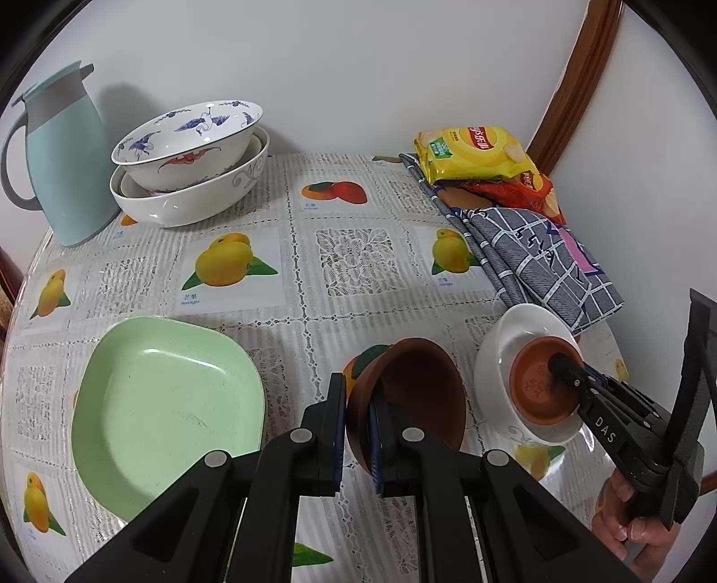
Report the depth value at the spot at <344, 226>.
It's roughly 29.0 centimetres from the lens.
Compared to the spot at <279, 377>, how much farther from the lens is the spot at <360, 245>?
Looks like 8.4 centimetres.
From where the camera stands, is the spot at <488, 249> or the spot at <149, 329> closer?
It looks like the spot at <149, 329> is nearer.
